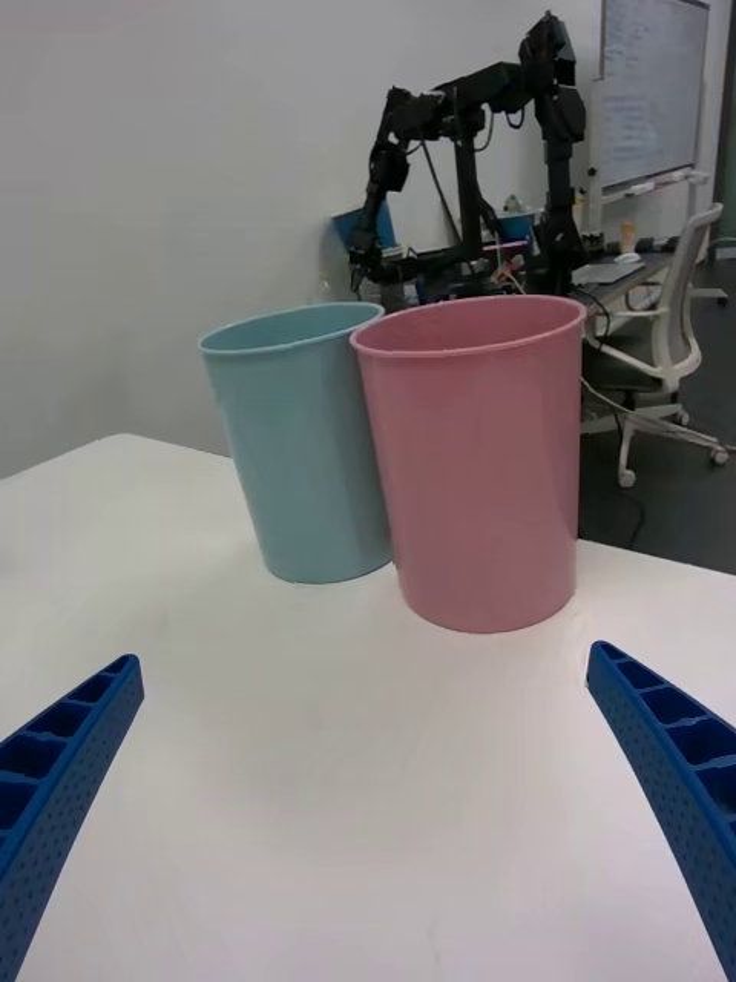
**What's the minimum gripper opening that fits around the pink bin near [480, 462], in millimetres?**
143 mm.

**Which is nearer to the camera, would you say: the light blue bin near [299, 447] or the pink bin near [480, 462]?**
The pink bin.

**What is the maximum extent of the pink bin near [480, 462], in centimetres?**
26.7 cm.

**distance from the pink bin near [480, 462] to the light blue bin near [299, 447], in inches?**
6.3 in.

